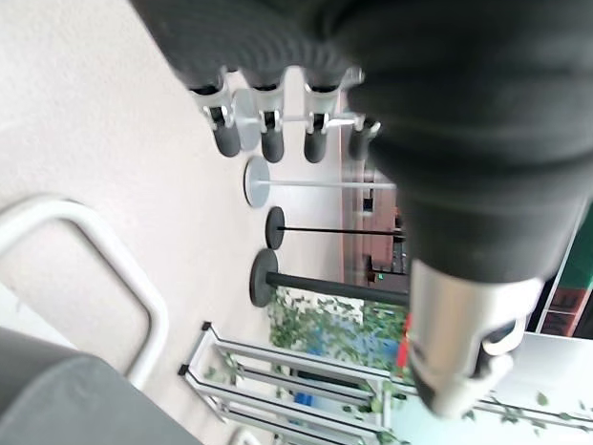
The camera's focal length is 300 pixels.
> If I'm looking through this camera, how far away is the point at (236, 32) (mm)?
roughly 79 mm
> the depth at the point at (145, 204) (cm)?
roughly 79.0 cm
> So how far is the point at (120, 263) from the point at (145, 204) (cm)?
roughly 17.5 cm
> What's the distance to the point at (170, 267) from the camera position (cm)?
roughly 87.2 cm
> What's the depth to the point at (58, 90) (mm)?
roughly 595 mm
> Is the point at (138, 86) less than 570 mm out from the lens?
no
